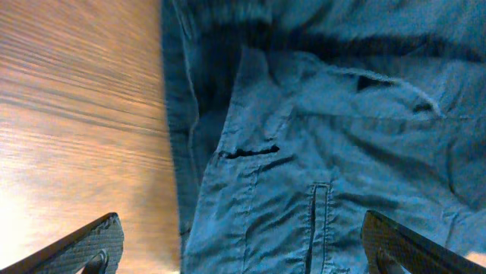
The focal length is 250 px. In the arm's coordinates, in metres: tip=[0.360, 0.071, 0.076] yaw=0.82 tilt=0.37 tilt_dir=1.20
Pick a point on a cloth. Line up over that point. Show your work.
Cloth: at (326, 90)
Spot straight below the gripper: (201, 151)
Gap right in the picture: about 0.088 m
Gap up in the picture: about 0.040 m
Picture right, in the arm's axes = (cos(yaw), sin(yaw)) = (cos(0.82), sin(0.82)) = (0.682, 0.731)
Picture up, in the arm's axes = (-sin(yaw), cos(yaw)) = (-0.731, 0.682)
Move = gap right * picture right + gap up * picture up = 0.088 * (0.682, 0.731) + 0.040 * (-0.731, 0.682) = (0.031, 0.092) m
New position = tip + move = (0.360, 0.071) + (0.031, 0.092) = (0.391, 0.163) m
Length of the move = sqrt(0.031^2 + 0.092^2) = 0.097 m
Lined up already (within 0.02 m)? 0.097 >= 0.02, so no
